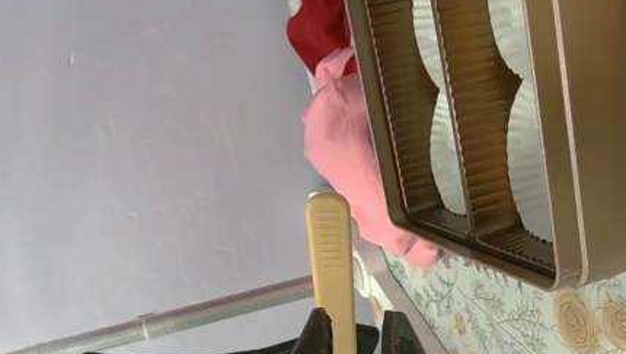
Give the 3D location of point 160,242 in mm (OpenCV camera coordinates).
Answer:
(-187, 83, 795)

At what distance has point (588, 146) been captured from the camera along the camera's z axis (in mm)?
225

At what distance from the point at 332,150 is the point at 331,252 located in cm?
28.9

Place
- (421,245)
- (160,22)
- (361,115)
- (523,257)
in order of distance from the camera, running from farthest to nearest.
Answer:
1. (160,22)
2. (421,245)
3. (361,115)
4. (523,257)

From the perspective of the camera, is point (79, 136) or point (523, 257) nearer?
point (523, 257)

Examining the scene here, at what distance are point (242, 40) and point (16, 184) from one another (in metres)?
0.327

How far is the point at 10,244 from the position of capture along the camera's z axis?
0.768 m

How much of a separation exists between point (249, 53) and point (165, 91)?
4.66 inches

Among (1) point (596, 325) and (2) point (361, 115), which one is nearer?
(1) point (596, 325)

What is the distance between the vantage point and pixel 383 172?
0.412m

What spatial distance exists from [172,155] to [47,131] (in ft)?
0.483

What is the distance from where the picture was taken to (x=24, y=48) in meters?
0.808

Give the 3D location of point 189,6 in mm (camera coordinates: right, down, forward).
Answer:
(-154, -214, 848)

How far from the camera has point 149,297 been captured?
782mm

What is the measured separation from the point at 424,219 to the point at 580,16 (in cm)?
19.8

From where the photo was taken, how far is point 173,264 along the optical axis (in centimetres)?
79.3

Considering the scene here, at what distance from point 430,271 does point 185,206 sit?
0.375 meters

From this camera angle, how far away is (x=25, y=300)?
0.760 metres

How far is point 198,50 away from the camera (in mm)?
840

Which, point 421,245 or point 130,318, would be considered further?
point 130,318

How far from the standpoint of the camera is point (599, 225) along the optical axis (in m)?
0.229

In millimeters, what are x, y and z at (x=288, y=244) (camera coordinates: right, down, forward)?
(-30, 88, 818)

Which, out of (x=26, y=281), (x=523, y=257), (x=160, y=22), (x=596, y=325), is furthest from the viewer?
(x=160, y=22)
